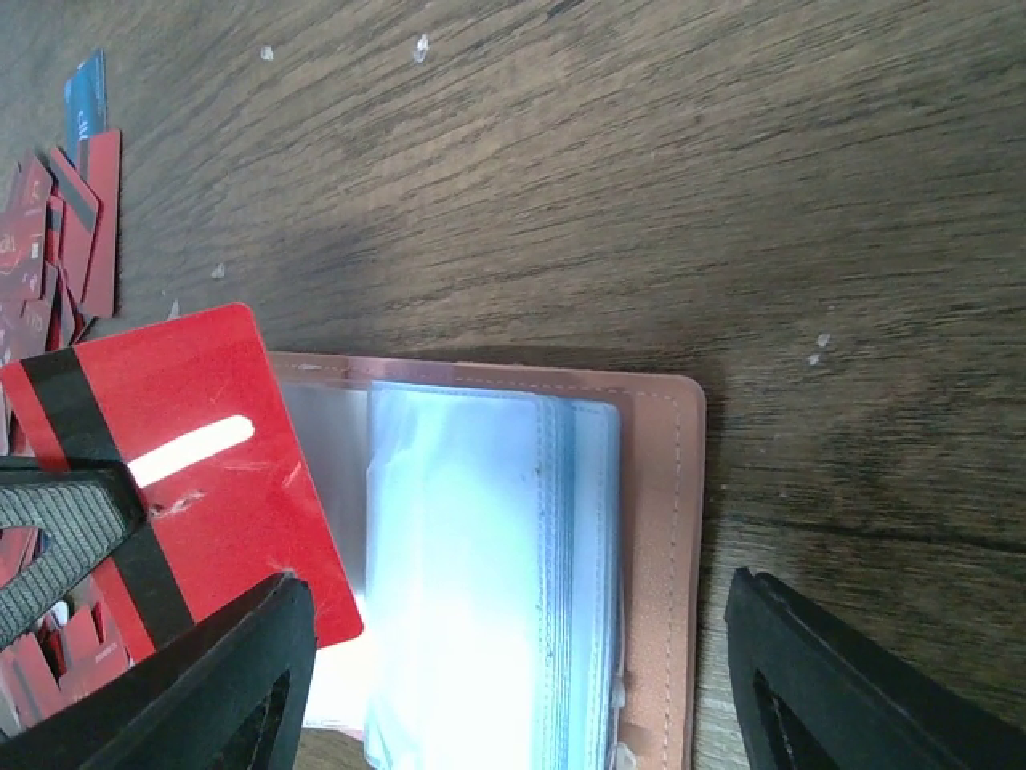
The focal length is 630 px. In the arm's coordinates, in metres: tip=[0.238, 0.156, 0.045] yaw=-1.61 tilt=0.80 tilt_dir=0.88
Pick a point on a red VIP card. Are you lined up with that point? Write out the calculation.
Red VIP card: pixel (98, 151)
Going straight down, the gripper lands at: (602, 576)
Gap right in the picture: about -0.277 m
Gap up in the picture: about 0.148 m
Picture right, in the arm's axes = (cos(yaw), sin(yaw)) = (cos(-1.61), sin(-1.61)) = (-0.039, -0.999)
Picture up, in the arm's axes = (-sin(yaw), cos(yaw)) = (0.999, -0.039)
Move = gap right * picture right + gap up * picture up = -0.277 * (-0.039, -0.999) + 0.148 * (0.999, -0.039) = (0.159, 0.271) m
New position = tip + move = (0.238, 0.156) + (0.159, 0.271) = (0.397, 0.427) m
Distance to move = sqrt(0.159^2 + 0.271^2) = 0.314 m
Lined up (within 0.02 m)? 0.314 >= 0.02, so no
